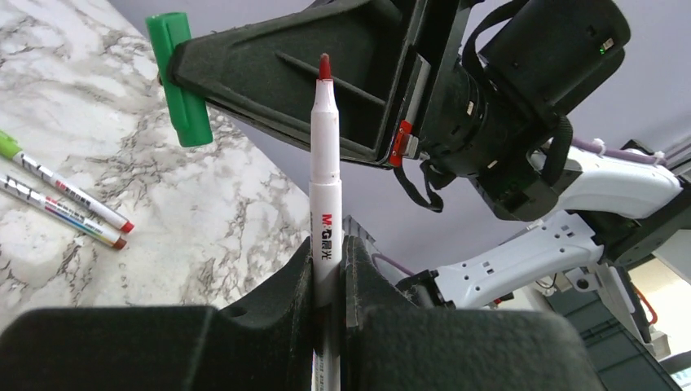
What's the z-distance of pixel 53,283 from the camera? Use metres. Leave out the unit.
0.250
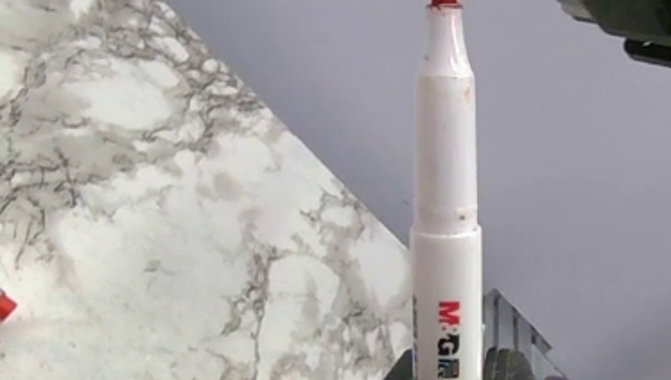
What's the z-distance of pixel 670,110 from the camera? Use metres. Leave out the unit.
0.631
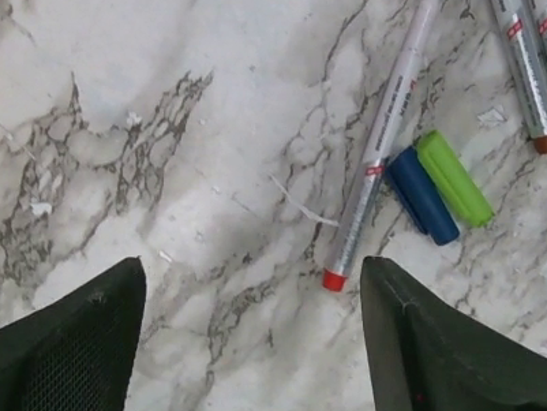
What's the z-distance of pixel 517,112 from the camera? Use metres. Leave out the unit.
0.239
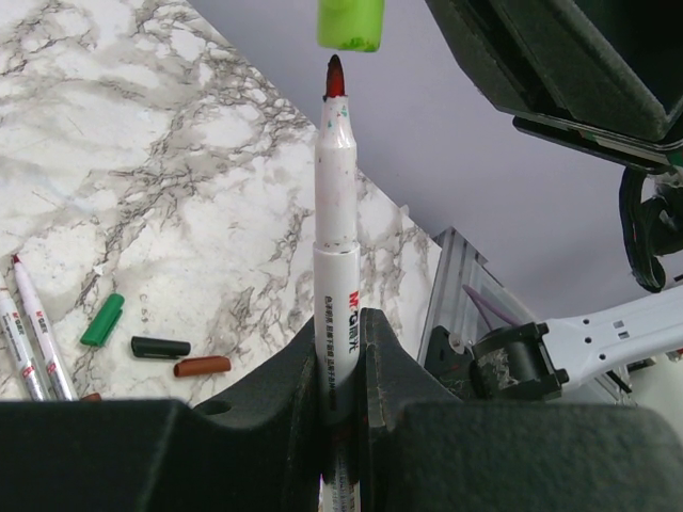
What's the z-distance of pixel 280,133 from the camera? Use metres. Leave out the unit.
0.584
